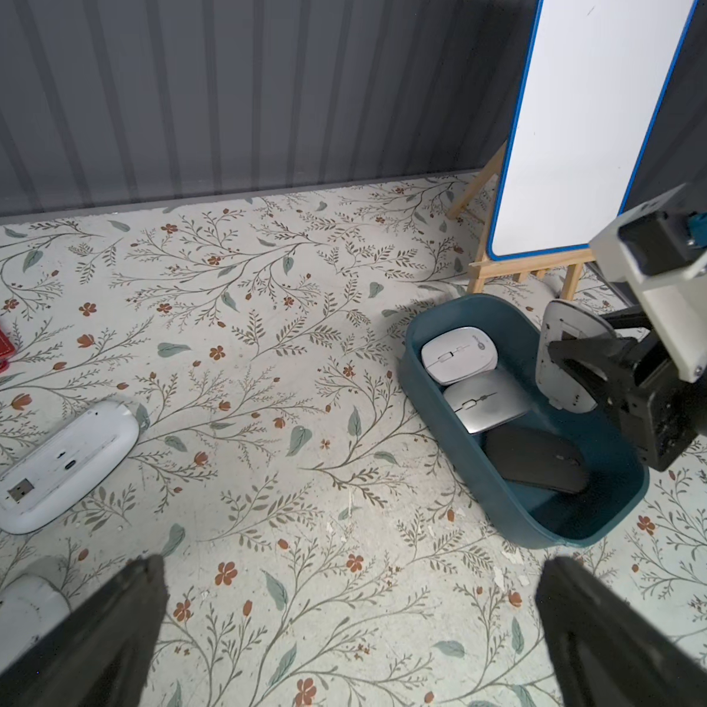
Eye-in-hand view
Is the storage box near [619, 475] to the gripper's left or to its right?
Right

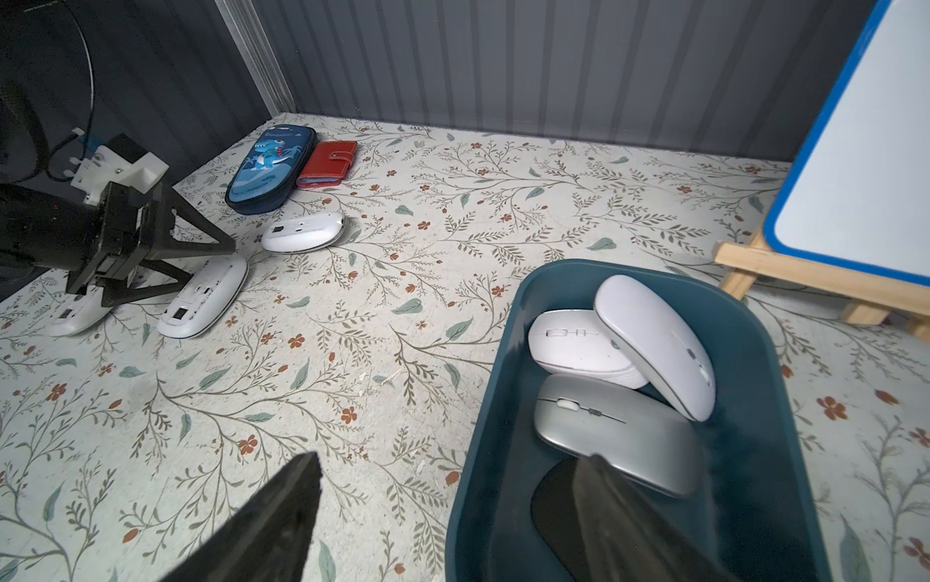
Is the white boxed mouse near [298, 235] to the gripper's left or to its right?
Left

